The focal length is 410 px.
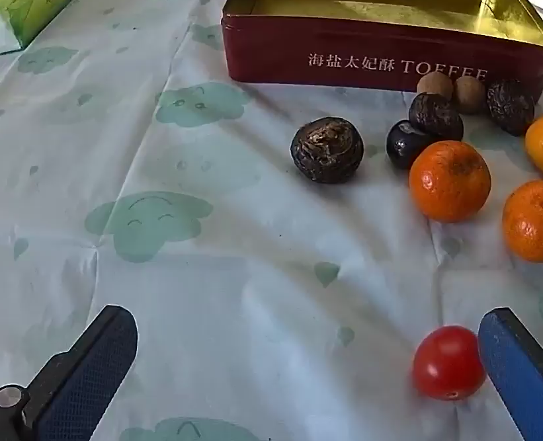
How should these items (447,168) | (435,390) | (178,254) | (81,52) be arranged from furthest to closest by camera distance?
(81,52), (178,254), (447,168), (435,390)

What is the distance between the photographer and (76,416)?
0.075 metres

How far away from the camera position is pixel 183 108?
257 millimetres

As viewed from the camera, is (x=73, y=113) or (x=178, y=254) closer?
(x=178, y=254)

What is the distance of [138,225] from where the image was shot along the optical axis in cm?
20.6

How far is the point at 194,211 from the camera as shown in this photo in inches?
8.26

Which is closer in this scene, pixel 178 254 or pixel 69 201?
pixel 178 254

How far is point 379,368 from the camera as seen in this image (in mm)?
156

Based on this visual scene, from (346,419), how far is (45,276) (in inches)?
6.43

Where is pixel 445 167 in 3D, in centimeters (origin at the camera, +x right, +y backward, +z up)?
(8.0, -17.5, 2.4)

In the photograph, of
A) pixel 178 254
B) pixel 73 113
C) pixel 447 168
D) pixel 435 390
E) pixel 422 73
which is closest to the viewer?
pixel 435 390

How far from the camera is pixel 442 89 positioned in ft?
0.743

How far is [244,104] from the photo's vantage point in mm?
255

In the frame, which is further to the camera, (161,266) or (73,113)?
(73,113)

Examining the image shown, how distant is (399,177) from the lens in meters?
0.213

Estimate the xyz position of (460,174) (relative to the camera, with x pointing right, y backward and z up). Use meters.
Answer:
(0.088, -0.174, 0.021)

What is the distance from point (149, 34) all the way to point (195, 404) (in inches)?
11.82

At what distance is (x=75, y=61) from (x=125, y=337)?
29.9cm

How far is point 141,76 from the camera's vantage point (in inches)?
11.20

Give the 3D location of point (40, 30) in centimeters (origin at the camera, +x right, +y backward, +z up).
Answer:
(-25.6, -35.2, 19.7)

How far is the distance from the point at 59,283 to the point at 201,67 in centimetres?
18.2

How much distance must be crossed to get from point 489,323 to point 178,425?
125 millimetres

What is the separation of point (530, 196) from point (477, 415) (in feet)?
0.346
